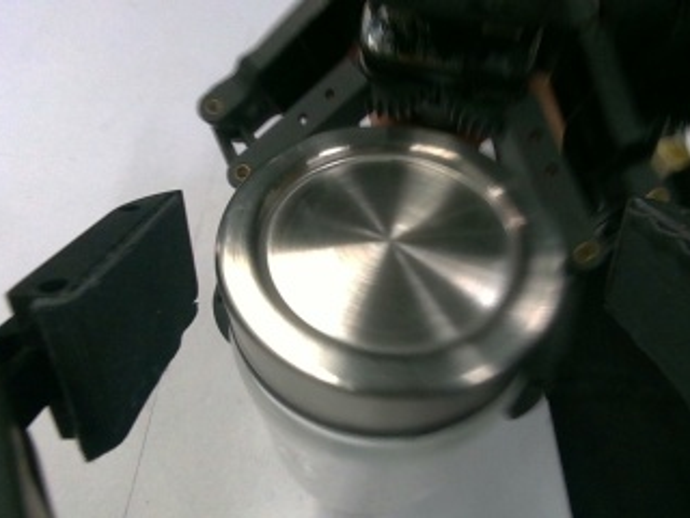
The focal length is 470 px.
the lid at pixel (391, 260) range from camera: 4 in
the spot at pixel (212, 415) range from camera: 9 in
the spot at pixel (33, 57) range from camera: 15 in
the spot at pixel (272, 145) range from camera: 6 in
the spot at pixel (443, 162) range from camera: 4 in
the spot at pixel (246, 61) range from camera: 6 in
